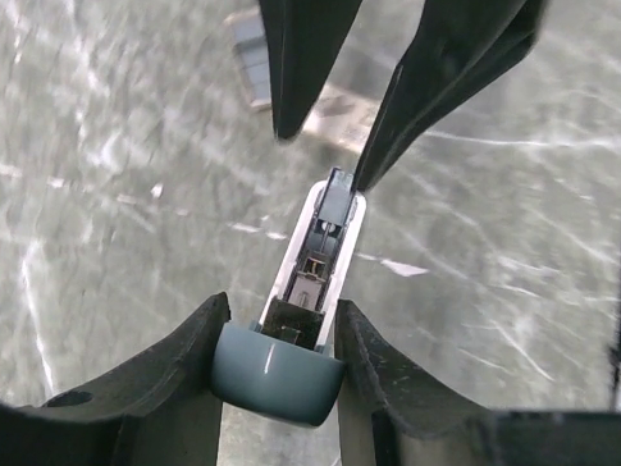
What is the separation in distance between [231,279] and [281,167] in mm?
68

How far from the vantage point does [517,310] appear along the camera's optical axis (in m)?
0.260

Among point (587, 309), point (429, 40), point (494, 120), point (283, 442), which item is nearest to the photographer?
point (429, 40)

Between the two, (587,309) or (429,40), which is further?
(587,309)

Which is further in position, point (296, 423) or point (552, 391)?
point (552, 391)

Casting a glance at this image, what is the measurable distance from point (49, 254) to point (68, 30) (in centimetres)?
13.8

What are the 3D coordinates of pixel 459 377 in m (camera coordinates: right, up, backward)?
(0.075, -0.073, -0.250)

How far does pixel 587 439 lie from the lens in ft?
0.105

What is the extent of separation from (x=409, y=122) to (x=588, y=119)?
7.59 inches

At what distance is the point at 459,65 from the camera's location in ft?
0.424

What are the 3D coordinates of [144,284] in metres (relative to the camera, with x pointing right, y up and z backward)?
(-0.087, -0.027, -0.260)

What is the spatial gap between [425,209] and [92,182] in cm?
18.3

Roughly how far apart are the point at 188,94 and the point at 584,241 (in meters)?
0.235

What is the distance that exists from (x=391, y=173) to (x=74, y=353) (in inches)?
7.53

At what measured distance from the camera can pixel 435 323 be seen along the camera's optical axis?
25.7 centimetres

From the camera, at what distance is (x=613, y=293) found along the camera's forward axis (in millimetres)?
263

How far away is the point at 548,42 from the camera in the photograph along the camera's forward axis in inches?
11.98

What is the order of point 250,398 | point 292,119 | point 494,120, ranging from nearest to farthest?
1. point 250,398
2. point 292,119
3. point 494,120

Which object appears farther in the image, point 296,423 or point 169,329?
point 169,329

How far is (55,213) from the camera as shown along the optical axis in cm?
26.9

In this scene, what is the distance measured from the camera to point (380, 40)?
0.302m

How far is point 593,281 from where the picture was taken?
26.5cm

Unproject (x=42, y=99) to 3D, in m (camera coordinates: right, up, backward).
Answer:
(-0.154, 0.077, -0.288)
